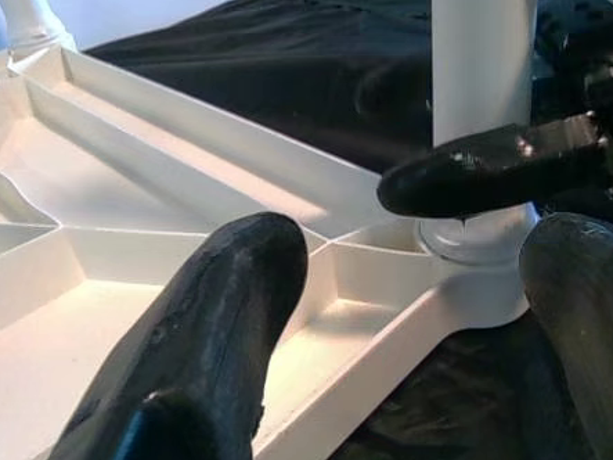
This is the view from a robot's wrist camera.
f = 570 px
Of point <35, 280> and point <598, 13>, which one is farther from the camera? Point <35, 280>.
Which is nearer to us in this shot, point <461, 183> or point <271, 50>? Point <461, 183>.
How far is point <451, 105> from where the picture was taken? 20.4 cm.
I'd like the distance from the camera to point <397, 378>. 21.3 cm.
